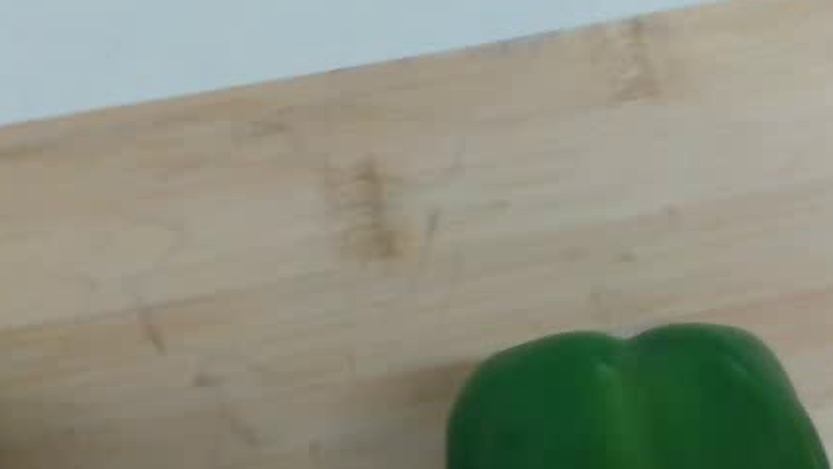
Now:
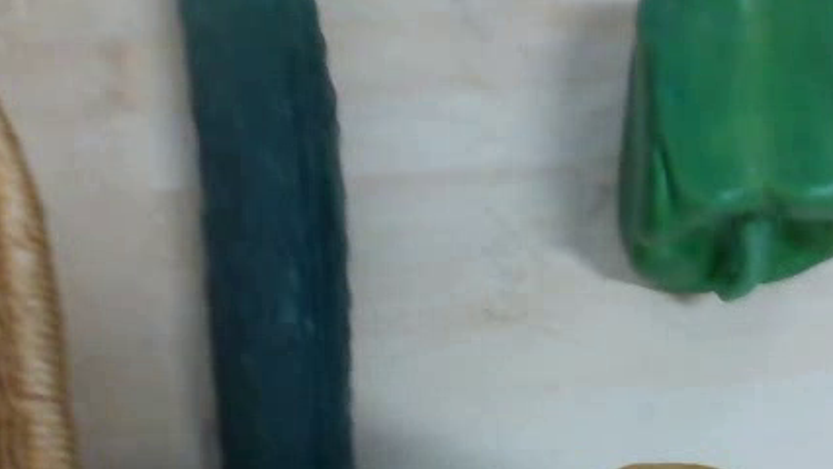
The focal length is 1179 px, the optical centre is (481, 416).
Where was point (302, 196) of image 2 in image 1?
out of view
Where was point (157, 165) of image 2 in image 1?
out of view
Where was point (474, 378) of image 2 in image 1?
out of view
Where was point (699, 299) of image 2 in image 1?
out of view
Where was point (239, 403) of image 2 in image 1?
out of view
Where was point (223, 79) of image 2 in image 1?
out of view
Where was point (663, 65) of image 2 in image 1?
out of view
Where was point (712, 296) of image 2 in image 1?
out of view
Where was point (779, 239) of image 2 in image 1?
out of view
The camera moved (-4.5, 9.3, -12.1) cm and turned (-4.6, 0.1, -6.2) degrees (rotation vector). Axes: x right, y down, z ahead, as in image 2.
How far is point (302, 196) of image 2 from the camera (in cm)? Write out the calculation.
Same point in image 1: out of view, so can't triangulate
Estimated depth ≈ 30.2 cm
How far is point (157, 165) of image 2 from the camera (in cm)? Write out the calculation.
Same point in image 1: out of view, so can't triangulate
Estimated depth ≈ 33.6 cm
